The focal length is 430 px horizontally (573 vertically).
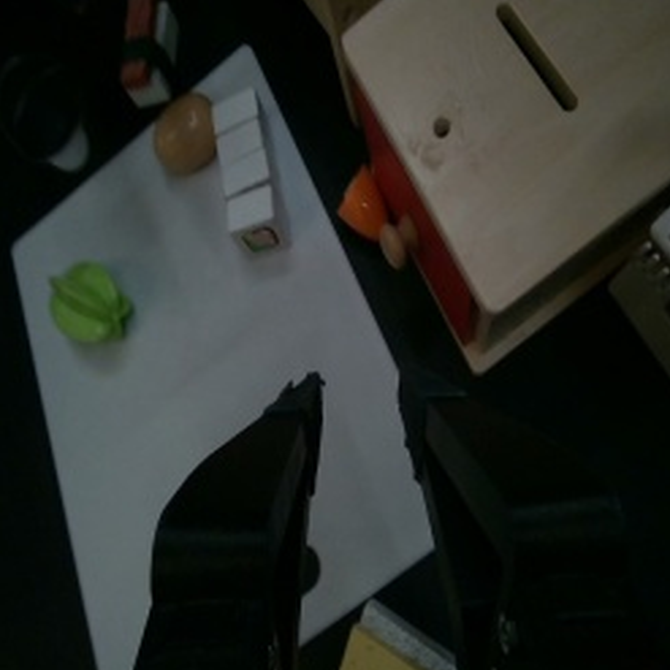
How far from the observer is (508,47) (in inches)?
8.65

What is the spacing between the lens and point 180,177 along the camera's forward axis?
0.382m

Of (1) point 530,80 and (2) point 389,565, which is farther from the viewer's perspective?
(2) point 389,565

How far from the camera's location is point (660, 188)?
7.56 inches

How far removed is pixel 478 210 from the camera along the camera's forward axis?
20.7 centimetres

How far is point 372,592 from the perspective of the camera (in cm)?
28.2

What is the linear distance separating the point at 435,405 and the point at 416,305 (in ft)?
0.703

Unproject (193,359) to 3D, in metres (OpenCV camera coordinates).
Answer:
(-0.113, 0.015, 0.343)

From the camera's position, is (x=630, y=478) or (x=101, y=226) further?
(x=101, y=226)

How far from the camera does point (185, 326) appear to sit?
1.150 ft

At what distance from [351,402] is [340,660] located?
129mm

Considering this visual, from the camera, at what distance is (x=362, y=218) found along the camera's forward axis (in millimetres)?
315

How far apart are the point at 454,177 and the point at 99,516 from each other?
321 millimetres

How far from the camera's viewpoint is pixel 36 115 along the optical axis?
40.0 centimetres

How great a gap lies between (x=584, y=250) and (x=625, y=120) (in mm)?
52

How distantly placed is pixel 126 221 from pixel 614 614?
411 mm

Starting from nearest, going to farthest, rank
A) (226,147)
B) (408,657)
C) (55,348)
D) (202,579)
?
1. (202,579)
2. (408,657)
3. (226,147)
4. (55,348)

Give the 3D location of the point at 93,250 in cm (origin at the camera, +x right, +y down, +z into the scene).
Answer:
(-22.0, -5.7, 38.7)

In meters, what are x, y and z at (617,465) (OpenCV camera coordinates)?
(0.179, 0.062, 0.266)

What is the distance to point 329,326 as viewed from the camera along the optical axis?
0.326 meters

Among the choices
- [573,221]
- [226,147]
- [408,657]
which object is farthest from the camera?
[226,147]

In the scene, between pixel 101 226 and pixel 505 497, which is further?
pixel 101 226

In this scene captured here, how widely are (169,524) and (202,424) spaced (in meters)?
0.268
